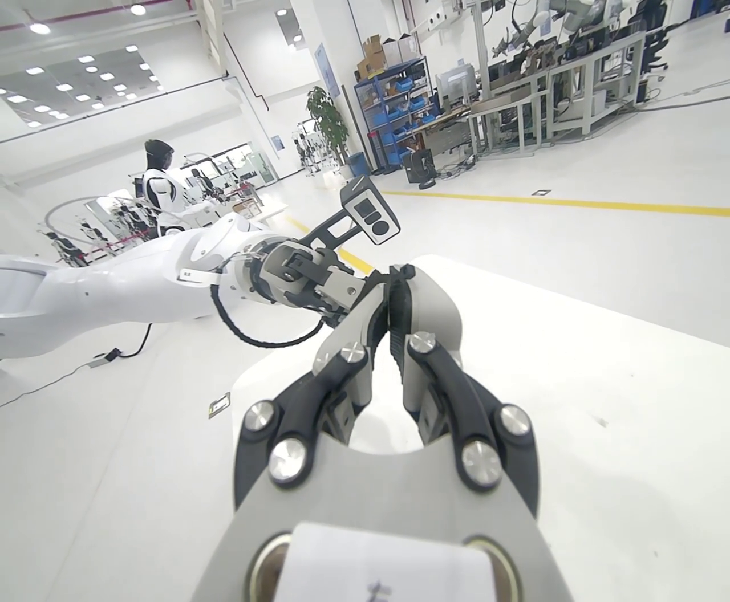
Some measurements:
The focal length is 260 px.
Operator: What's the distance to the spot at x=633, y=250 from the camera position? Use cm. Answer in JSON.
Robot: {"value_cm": 136.8}
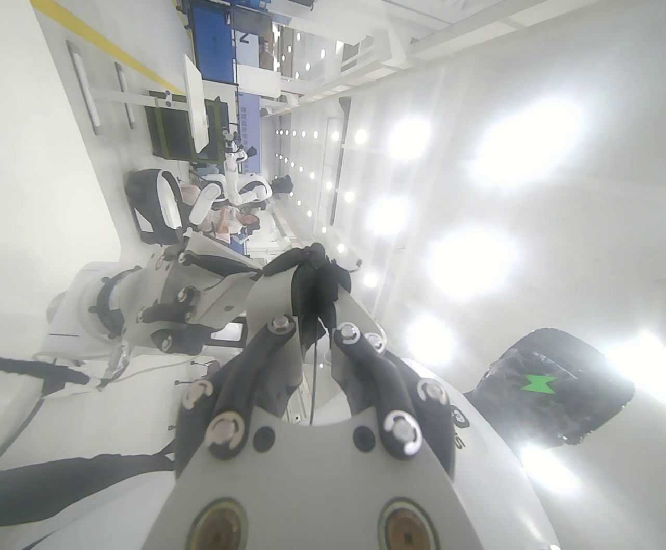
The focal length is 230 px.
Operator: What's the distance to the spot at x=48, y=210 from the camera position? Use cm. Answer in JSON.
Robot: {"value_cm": 35.5}
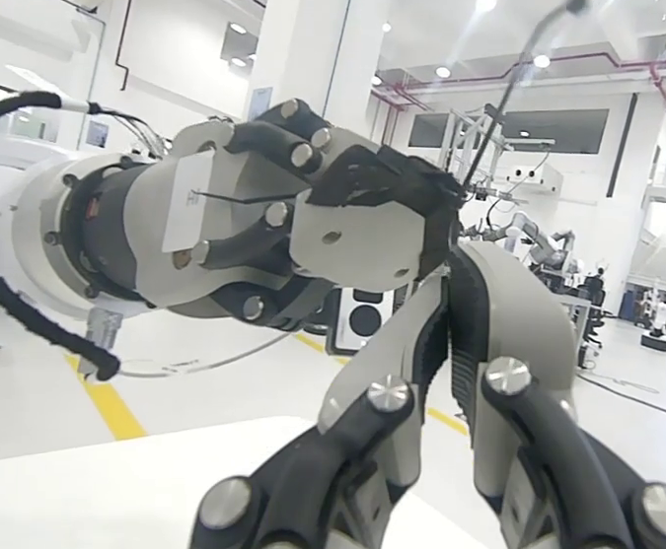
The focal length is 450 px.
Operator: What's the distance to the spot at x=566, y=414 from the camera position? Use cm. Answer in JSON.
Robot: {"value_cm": 7.3}
